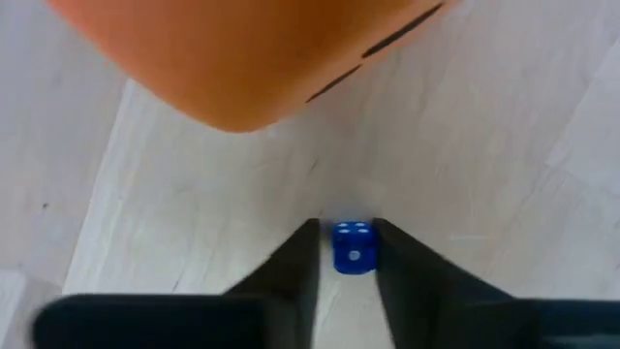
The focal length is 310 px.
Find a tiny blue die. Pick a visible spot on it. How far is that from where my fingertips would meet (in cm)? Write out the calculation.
Where the fingertips would meet: at (342, 233), depth ~ 11.0 cm
Tiny blue die: at (353, 246), depth ~ 9.9 cm
Ahead = object depth - fingertip depth = 9.9 - 11.0 = -1.1 cm
Right of the fingertips ~ 0.3 cm
Down from the fingertips ~ 0.2 cm
Straight-line distance = sqrt(ahead**2 + right**2 + down**2) = sqrt((-1.1)**2 + 0.3**2 + 0.2**2) = 1.2 cm
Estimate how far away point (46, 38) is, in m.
0.10
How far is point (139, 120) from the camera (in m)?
0.10
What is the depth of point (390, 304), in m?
0.09
